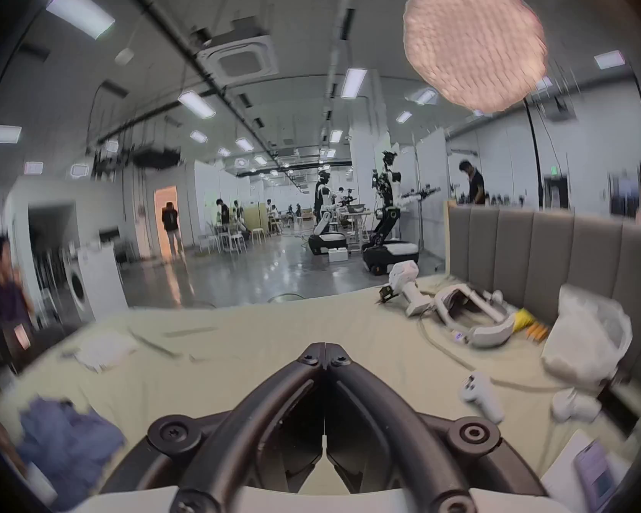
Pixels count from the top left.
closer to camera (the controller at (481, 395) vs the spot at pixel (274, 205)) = The controller at (481, 395)
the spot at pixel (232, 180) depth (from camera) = 687 cm
